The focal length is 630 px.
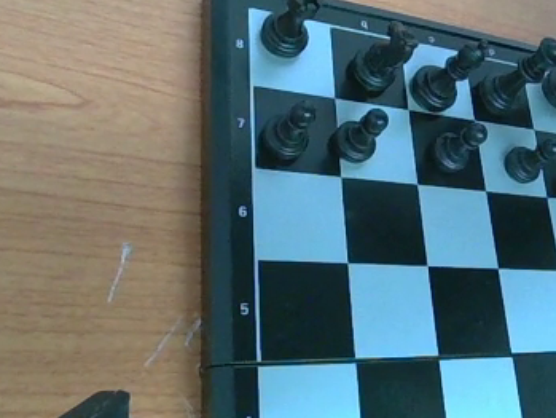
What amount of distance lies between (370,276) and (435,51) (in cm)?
10.5

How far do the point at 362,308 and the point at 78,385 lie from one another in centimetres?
9.0

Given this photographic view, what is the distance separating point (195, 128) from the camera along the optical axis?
227 millimetres

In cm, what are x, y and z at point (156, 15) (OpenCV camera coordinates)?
(-4.5, -7.2, 23.7)

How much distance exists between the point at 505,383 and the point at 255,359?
92 mm

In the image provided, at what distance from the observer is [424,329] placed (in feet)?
0.69

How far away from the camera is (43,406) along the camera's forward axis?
18.3cm

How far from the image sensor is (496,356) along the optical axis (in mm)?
217

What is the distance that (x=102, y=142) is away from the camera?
215 millimetres

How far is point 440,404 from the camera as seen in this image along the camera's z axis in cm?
20.4

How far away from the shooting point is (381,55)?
224 mm

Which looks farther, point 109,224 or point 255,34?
point 255,34

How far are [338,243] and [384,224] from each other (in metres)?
0.02

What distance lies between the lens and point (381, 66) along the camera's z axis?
0.748 ft

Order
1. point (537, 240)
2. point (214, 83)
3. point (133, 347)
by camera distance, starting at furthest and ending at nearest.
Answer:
point (537, 240), point (214, 83), point (133, 347)

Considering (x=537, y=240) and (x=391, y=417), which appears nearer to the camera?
(x=391, y=417)

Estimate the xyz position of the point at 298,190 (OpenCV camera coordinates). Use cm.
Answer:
(0.8, -0.6, 21.4)

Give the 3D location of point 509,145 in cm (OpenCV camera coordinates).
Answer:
(9.7, -2.6, 25.3)

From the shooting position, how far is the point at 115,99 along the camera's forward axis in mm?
221

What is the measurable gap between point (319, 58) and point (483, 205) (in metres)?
0.09

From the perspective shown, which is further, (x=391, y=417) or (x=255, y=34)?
(x=255, y=34)

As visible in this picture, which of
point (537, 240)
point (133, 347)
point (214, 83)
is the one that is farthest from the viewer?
point (537, 240)

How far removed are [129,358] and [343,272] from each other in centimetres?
7.2
